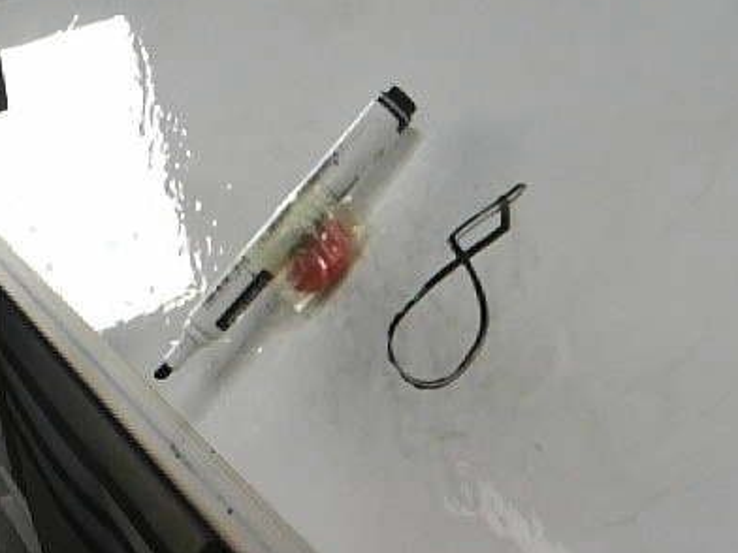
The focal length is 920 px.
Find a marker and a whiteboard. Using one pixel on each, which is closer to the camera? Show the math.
Marker: pixel (373, 130), depth ~ 33.6 cm
Whiteboard: pixel (654, 533), depth ~ 23.3 cm
Compare the depths: 23.3 < 33.6
Closer: whiteboard
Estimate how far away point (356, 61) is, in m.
0.388
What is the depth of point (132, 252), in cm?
45.7
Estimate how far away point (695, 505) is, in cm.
22.8
